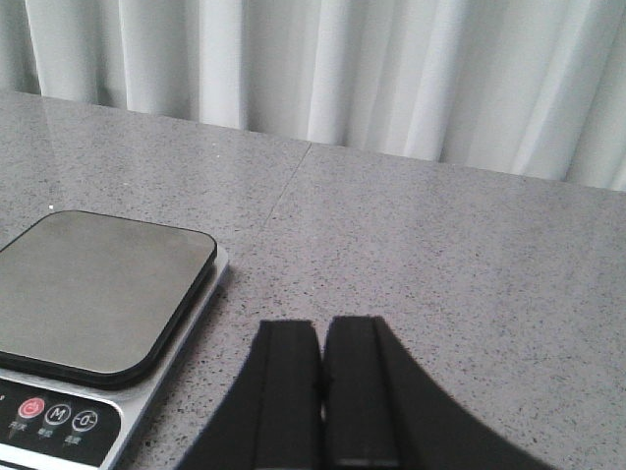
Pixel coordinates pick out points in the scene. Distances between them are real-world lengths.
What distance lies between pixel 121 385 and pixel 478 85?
0.53 meters

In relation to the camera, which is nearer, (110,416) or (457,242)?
(110,416)

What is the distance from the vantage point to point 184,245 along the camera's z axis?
35.0 centimetres

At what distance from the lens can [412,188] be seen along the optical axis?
21.68 inches

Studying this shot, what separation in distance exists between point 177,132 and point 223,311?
344mm

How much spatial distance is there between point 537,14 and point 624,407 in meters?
0.43

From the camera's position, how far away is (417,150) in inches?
24.82

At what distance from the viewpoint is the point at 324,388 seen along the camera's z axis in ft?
0.29

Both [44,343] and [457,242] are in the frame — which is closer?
[44,343]

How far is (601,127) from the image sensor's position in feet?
1.96

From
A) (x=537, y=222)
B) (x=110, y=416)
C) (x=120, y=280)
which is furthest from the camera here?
(x=537, y=222)

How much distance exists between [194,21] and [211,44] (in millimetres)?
54

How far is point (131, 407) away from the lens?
25.3 centimetres

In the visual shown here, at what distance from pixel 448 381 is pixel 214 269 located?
0.18 m

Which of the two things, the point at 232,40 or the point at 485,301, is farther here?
the point at 232,40

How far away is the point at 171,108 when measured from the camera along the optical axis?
0.71m

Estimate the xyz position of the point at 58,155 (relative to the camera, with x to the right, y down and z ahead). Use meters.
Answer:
(-0.277, -0.086, 0.528)

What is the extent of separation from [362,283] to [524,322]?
126mm

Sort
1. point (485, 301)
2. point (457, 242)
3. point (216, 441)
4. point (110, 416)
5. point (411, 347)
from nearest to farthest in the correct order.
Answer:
point (216, 441), point (110, 416), point (411, 347), point (485, 301), point (457, 242)

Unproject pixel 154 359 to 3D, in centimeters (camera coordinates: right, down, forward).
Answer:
(-9.0, 7.1, 27.9)

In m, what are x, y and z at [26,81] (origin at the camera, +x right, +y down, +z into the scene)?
(-0.428, -0.230, 0.721)

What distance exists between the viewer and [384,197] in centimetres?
52.5

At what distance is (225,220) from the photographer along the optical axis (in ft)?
1.49
